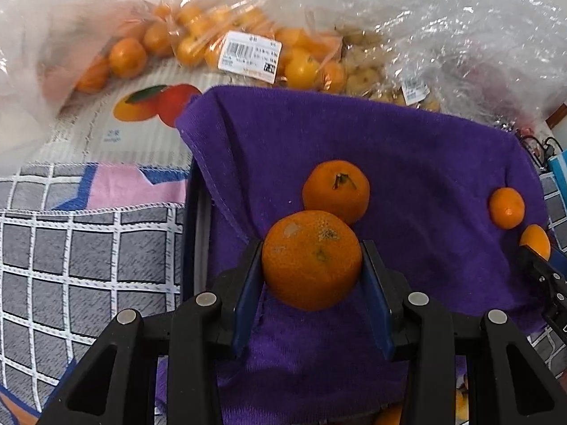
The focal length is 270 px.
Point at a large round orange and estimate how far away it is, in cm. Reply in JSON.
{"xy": [312, 257], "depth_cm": 9.5}
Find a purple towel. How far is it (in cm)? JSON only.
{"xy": [433, 170], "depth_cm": 22.6}
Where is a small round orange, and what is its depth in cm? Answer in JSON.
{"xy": [507, 209], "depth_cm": 20.6}
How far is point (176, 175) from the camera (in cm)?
17.6
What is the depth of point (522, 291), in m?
0.189
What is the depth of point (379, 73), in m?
0.232
